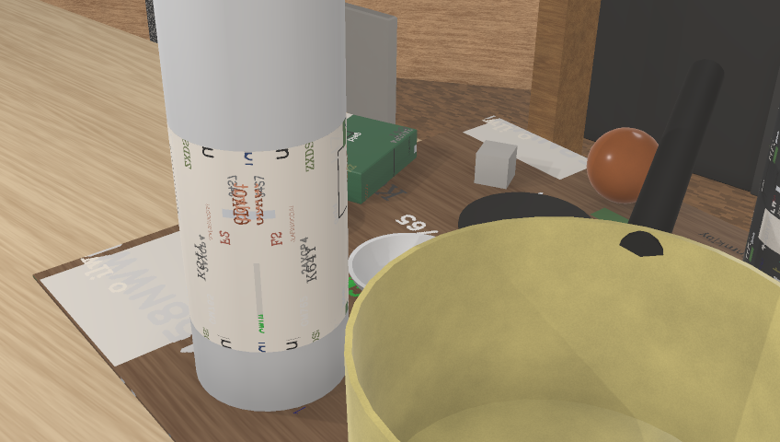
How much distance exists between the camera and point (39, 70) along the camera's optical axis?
0.938 meters

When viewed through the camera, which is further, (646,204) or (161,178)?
(161,178)

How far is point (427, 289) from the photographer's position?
1.469 ft

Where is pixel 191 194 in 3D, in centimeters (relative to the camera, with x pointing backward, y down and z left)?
(-45.1, -1.3, 9.5)

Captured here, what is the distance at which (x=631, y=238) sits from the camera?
453 millimetres

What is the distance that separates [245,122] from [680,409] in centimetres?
26.1

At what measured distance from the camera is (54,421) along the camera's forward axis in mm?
500

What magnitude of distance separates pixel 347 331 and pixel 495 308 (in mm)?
123

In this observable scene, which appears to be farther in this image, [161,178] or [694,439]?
[161,178]

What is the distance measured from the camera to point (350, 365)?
0.359m

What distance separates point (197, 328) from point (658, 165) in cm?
25.8

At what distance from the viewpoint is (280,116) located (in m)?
0.422

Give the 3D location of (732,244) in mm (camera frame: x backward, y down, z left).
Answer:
(-661, 17, -241)

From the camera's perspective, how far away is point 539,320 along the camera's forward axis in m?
0.486

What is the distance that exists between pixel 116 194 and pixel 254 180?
1.044 ft

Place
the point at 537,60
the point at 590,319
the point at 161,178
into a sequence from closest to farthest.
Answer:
the point at 590,319
the point at 161,178
the point at 537,60

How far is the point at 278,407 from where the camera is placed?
50.5cm
